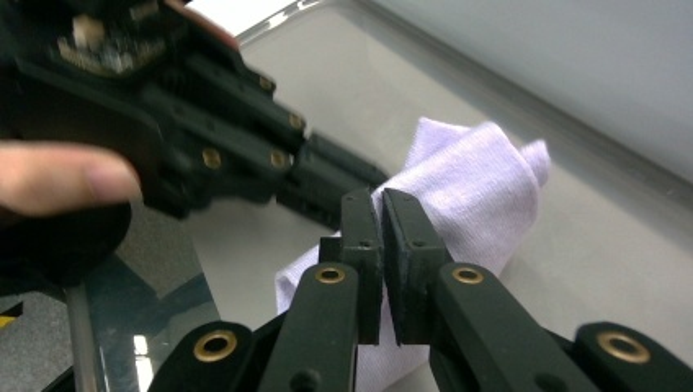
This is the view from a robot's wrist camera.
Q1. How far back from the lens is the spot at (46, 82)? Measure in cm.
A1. 8.8 centimeters.

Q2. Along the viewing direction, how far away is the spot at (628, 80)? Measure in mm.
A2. 127 millimeters.

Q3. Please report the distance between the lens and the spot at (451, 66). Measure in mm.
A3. 199 millimeters.

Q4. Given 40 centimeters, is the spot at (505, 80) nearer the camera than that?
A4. Yes.

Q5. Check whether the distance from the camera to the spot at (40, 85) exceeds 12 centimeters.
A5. No.

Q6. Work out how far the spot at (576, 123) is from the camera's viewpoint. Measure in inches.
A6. 6.2 inches.

